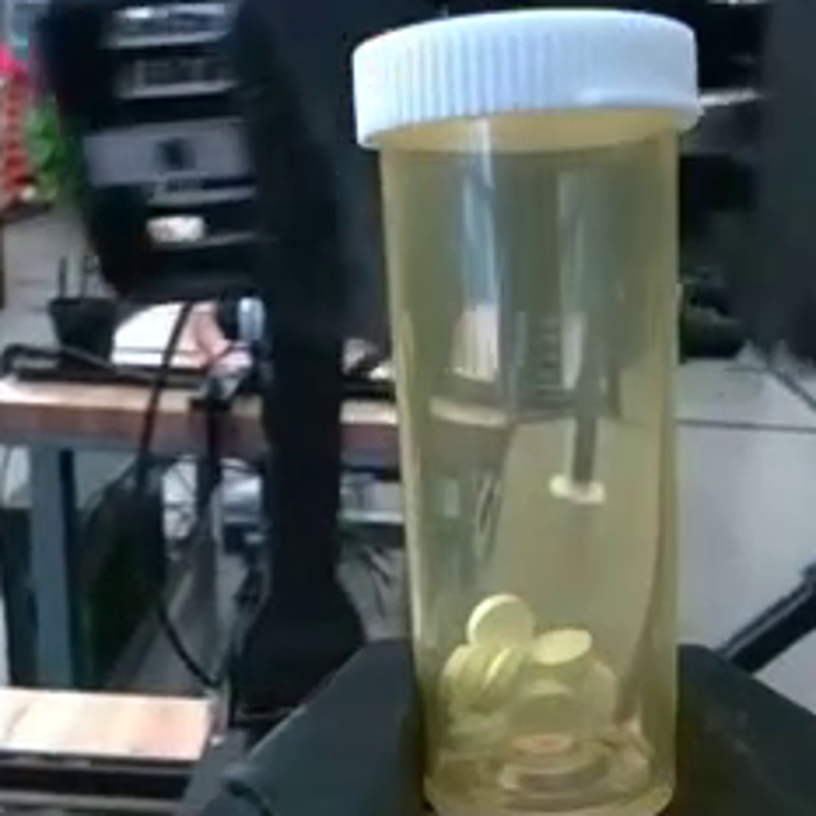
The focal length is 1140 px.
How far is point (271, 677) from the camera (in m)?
0.670
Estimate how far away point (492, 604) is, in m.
0.097
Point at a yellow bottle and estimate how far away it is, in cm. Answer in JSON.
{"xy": [523, 106], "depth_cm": 8.7}
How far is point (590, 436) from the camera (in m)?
0.094
